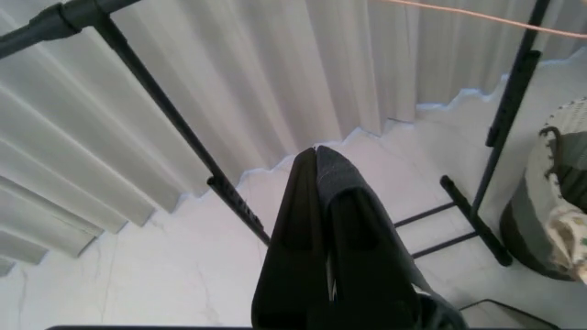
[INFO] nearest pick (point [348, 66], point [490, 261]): point [490, 261]
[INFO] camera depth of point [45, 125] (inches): 43.7
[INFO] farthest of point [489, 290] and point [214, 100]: point [214, 100]
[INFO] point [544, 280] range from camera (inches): 38.8
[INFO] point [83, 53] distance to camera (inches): 38.4
